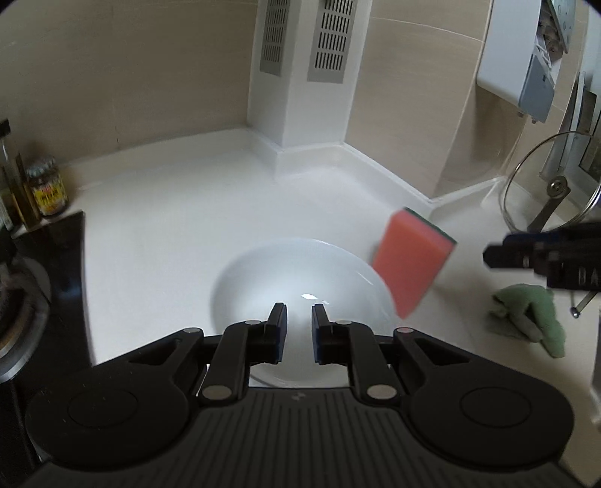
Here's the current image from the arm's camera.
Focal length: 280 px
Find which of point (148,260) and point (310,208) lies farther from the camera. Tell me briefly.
I'd go with point (310,208).
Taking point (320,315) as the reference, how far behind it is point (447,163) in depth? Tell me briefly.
27.3 centimetres farther.
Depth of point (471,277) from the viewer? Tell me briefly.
Looks like 41.5 centimetres.
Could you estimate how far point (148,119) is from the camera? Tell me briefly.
I'd estimate 40.3 centimetres.
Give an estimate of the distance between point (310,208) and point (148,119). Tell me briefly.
Estimated: 32.9 centimetres.
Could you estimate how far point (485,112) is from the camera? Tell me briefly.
The depth is 36.1 centimetres.
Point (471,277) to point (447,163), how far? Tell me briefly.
The distance is about 19.5 centimetres.
